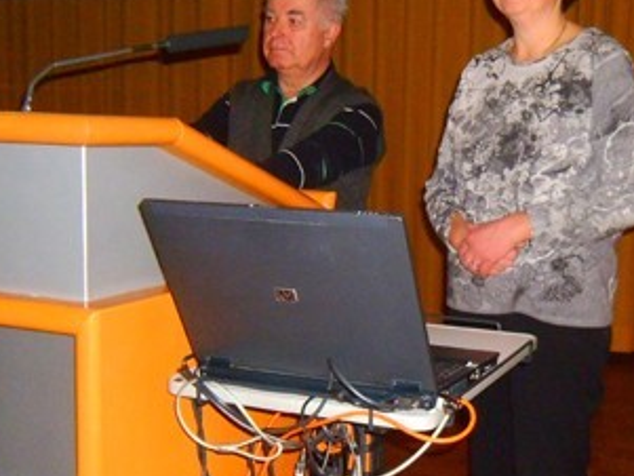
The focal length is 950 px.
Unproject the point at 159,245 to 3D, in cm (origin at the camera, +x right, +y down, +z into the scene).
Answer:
(-18, 1, 114)

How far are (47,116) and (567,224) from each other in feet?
2.60

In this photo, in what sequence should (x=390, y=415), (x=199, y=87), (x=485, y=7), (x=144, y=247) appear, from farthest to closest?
(x=199, y=87)
(x=485, y=7)
(x=144, y=247)
(x=390, y=415)

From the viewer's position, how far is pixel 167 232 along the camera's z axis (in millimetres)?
1123

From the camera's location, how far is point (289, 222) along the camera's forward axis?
1015 millimetres

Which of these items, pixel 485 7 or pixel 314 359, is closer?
pixel 314 359

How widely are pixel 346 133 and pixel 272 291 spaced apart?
26.5 inches

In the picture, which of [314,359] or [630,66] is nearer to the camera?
[314,359]

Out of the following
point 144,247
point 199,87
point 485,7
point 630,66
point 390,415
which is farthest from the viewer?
point 199,87

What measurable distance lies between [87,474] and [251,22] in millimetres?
3885

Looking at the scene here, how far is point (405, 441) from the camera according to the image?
120 inches

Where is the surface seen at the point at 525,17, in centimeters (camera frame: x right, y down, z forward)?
(34, -36, 151)

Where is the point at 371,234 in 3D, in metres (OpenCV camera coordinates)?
(0.06, 0.00, 0.97)

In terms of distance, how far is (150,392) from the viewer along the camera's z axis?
122cm

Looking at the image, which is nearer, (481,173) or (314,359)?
(314,359)

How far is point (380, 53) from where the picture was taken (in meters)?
4.47

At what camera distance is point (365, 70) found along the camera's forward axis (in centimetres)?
455

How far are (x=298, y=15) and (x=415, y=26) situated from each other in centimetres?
263

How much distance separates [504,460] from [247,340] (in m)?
0.69

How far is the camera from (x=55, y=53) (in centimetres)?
535

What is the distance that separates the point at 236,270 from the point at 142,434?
0.90ft

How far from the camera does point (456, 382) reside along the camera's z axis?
1112 millimetres

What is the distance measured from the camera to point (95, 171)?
1.15 m
